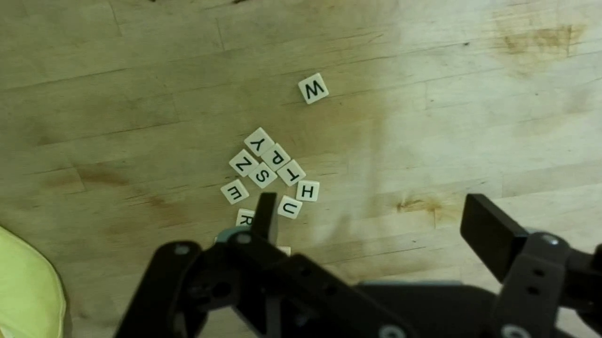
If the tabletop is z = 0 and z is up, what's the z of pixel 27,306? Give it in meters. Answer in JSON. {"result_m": 0.036}
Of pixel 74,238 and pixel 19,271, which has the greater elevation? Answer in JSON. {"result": "pixel 19,271"}
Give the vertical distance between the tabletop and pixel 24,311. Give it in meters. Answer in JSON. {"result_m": 0.039}
